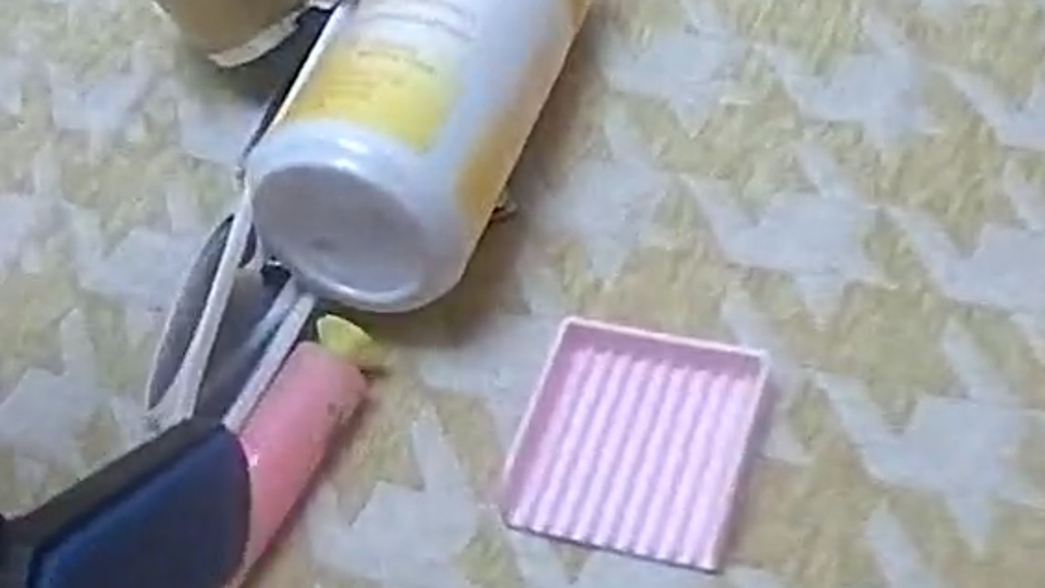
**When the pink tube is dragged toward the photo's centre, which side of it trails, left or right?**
left

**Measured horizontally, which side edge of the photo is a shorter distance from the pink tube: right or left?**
left

